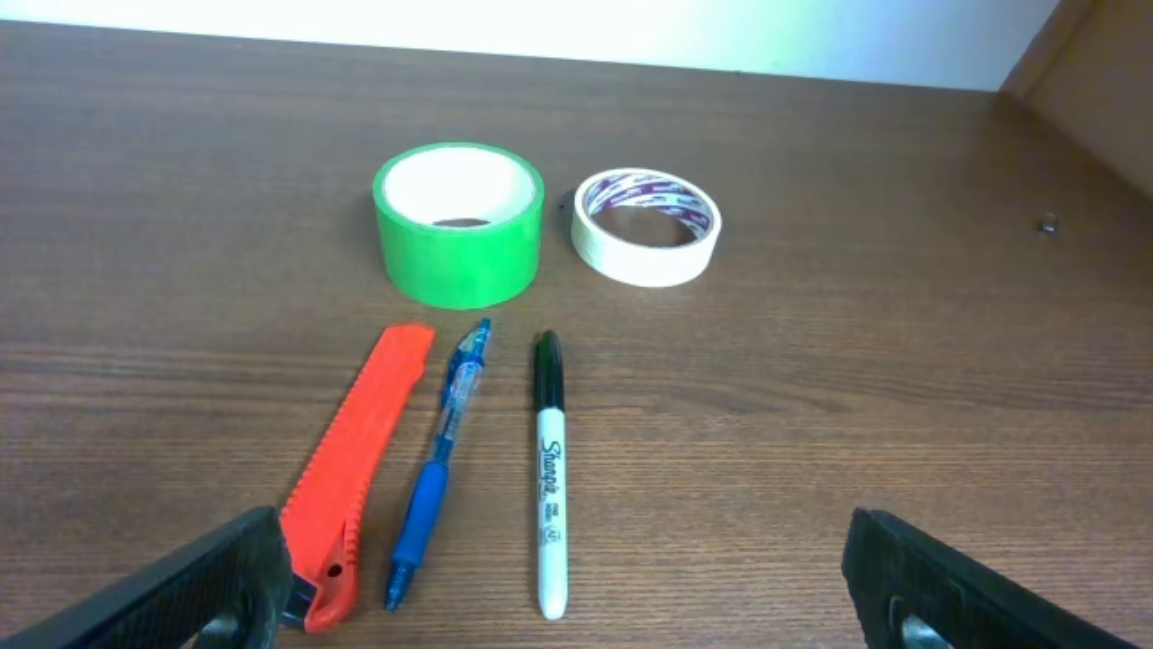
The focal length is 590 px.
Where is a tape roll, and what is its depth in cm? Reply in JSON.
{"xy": [458, 190], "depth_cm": 35.8}
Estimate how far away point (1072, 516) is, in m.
0.265
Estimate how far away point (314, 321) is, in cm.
30.1
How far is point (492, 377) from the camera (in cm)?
28.7
